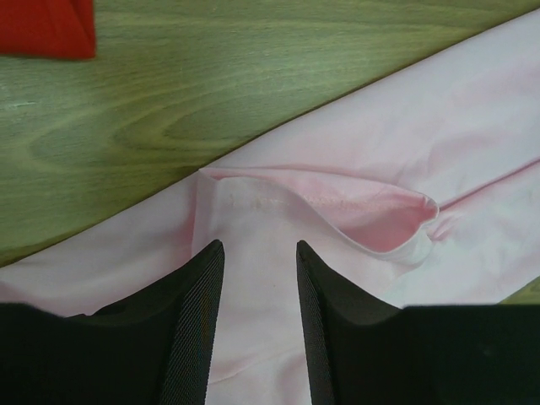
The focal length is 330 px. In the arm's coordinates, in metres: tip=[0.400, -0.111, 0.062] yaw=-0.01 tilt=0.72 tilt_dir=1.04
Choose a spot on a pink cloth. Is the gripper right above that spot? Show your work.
Pink cloth: pixel (342, 179)
Spot straight below the gripper: (237, 227)
Error right in the image ≈ 0.065 m
Error up in the image ≈ 0.022 m
Image right, in the arm's axes = (cos(yaw), sin(yaw)) = (cos(-0.01), sin(-0.01)) = (1.000, -0.010)
Image up, in the arm's axes = (-sin(yaw), cos(yaw)) = (0.010, 1.000)
Move = error right * image right + error up * image up = 0.065 * (1.000, -0.010) + 0.022 * (0.010, 1.000) = (0.065, 0.021) m
New position = tip + move = (0.400, -0.111) + (0.065, 0.021) = (0.465, -0.090) m
Length of the move = sqrt(0.065^2 + 0.021^2) = 0.068 m
Lined up (within 0.02 m)? 0.068 >= 0.02, so no
